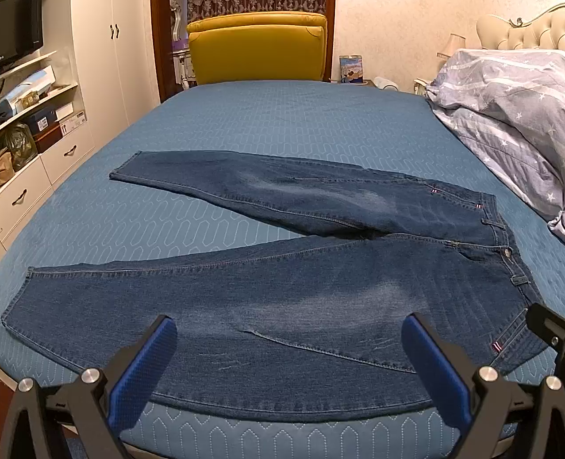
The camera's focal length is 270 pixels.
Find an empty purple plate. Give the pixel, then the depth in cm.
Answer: I can't tell, because I don't see any empty purple plate.
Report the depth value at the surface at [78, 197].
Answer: 60cm.
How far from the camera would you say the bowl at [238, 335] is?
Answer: This image doesn't seem to have a bowl in it.
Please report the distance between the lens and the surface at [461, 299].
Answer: 35cm.
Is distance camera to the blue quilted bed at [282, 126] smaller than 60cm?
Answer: No.
